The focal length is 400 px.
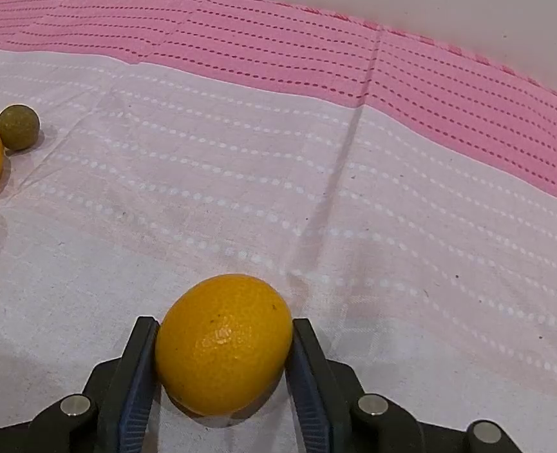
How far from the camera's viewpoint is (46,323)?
0.390 ft

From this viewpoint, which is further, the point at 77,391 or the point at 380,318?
the point at 380,318

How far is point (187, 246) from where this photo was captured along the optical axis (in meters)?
0.147

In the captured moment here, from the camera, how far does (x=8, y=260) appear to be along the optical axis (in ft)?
0.434

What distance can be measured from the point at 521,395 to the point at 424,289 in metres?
0.059

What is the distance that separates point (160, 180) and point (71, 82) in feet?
0.386

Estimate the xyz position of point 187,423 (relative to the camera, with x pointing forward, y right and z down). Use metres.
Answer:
(0.106, -0.026, 0.059)

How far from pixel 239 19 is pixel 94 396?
29.2cm

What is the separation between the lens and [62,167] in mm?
168

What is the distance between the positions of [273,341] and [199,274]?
0.159 feet

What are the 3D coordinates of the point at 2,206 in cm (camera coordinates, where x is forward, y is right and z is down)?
(14.9, -12.4, -1.0)

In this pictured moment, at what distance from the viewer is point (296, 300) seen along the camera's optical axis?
135mm

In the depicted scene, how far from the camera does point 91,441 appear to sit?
2.57 inches

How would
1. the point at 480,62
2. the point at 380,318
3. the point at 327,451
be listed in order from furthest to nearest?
the point at 480,62 → the point at 380,318 → the point at 327,451

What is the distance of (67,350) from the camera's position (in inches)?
4.50

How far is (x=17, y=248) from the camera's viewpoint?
0.446 feet

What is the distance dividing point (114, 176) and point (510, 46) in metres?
0.334

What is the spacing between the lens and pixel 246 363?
0.095 meters

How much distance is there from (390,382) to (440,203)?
0.307 feet

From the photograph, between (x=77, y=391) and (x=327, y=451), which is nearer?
(x=327, y=451)

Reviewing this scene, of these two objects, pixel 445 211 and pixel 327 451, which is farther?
pixel 445 211

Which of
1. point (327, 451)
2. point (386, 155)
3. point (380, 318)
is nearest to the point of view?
point (327, 451)

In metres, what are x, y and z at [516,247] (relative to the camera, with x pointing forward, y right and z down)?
(0.167, 0.116, 0.009)
